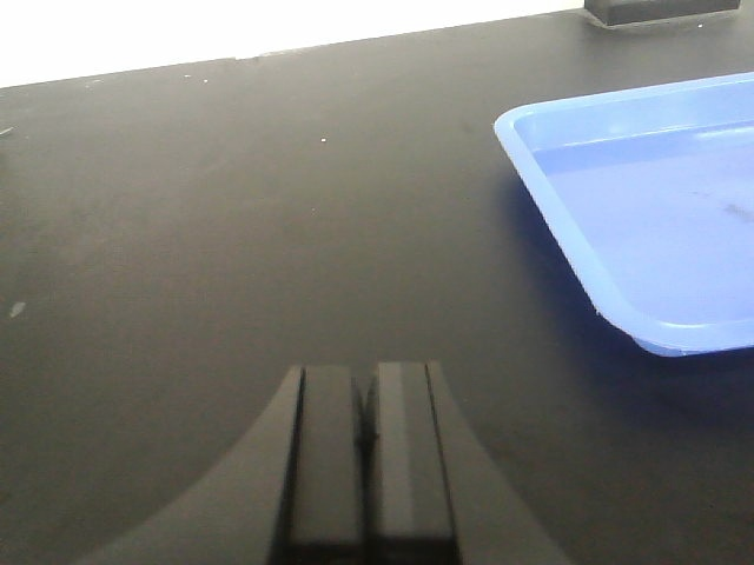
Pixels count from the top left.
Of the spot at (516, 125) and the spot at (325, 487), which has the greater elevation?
The spot at (325, 487).
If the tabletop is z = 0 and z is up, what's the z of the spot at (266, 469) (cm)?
About 14.3cm.
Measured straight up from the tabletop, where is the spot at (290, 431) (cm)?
About 13.9cm.
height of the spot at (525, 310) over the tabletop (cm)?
About 0.0cm.
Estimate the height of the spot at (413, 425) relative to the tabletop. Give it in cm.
About 13.7cm.
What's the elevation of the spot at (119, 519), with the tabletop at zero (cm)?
About 0.0cm.
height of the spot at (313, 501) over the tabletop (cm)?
About 14.0cm.
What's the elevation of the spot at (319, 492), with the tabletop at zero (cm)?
About 14.0cm.
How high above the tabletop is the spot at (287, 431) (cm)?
About 13.9cm.
